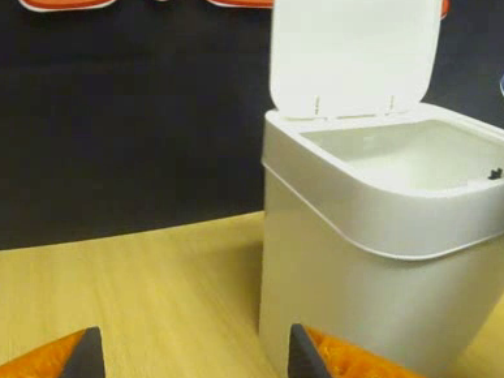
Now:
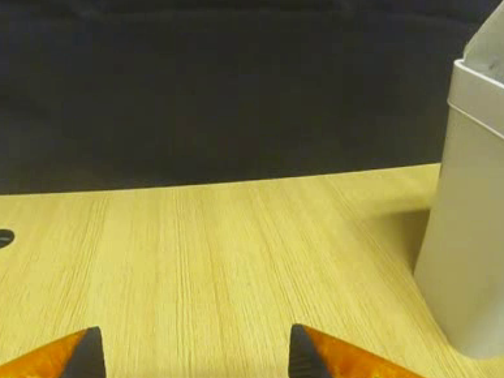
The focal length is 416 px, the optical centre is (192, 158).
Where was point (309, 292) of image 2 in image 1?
[143, 356]
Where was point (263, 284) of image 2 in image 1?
hidden
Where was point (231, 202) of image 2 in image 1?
[63, 264]
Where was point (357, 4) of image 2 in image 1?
[179, 47]
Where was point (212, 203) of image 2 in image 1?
[44, 266]
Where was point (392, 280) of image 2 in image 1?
[233, 340]
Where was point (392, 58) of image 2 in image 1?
[223, 100]
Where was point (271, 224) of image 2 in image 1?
[102, 287]
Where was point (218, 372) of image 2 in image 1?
out of view
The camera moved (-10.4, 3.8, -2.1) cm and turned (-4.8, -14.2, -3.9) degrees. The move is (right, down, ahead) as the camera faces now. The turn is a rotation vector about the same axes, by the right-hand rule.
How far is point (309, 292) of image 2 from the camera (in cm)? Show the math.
In image 1: (143, 356)
Lens distortion: too large to triangulate
Estimated depth ~ 43.1 cm
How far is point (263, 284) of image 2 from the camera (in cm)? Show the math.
In image 1: hidden, so can't triangulate
Estimated depth ~ 44.9 cm
